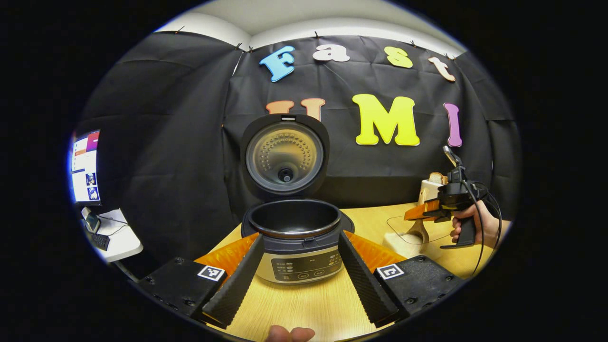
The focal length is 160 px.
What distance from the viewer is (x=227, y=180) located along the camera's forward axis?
79.4 centimetres

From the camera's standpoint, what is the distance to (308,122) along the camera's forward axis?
1.065 ft

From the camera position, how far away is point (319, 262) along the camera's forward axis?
0.197 meters

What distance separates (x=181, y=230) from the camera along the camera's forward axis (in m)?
0.525

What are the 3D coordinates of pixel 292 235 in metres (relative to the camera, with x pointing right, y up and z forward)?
(-0.016, -0.109, 0.210)

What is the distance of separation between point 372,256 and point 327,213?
0.863ft

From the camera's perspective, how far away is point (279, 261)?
0.184 m

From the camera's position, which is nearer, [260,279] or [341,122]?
[260,279]

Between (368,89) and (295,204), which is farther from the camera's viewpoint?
(368,89)

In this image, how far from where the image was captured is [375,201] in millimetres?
686

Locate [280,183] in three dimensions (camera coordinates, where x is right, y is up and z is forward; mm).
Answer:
(-63, -33, 396)

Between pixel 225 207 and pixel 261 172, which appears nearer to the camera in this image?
pixel 261 172

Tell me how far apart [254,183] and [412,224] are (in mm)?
576

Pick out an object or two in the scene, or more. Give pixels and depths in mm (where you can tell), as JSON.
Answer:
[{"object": "lit screen", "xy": [84, 166]}, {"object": "rice cooker", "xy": [297, 247], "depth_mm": 190}, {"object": "clear tray", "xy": [396, 223]}]

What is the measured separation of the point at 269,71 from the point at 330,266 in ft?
3.605

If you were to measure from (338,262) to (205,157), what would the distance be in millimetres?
790

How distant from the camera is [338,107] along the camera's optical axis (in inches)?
26.18

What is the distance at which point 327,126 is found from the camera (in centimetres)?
68.4
